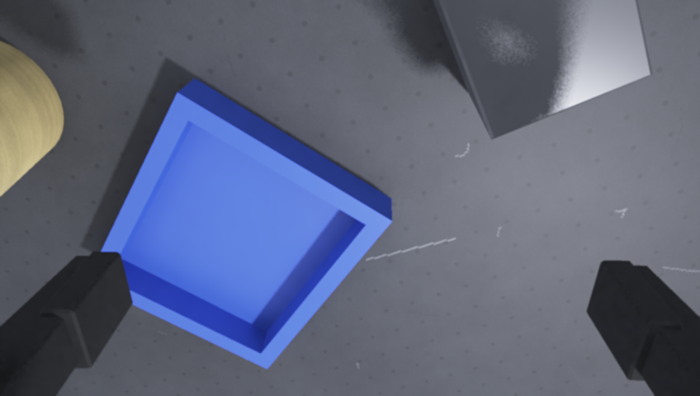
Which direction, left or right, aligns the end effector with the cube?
The answer is right.
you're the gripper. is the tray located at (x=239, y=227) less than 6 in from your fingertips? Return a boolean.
True
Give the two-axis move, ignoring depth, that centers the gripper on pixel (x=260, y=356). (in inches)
You'd go 2 in left and 4 in down.
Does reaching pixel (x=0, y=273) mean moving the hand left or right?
My answer: left.
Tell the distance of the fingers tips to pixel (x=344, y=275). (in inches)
The fingertips are 3 in from pixel (x=344, y=275).
